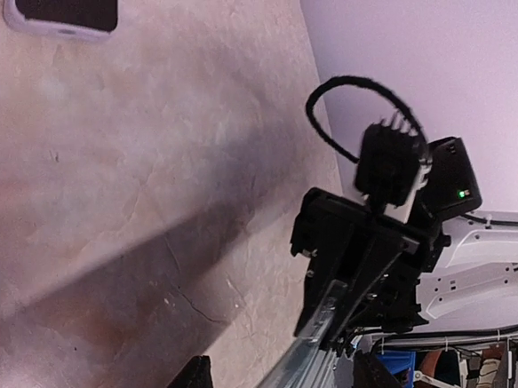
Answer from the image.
The gripper must shift which way to line up with the phone, left or right?

left

How much further along its pointing direction must the tool tip go to reach the level of the phone, in inches? Digits only.

3.9

Please tell me if, in the camera image, the end effector must shift up or down to be aimed at the phone.

up

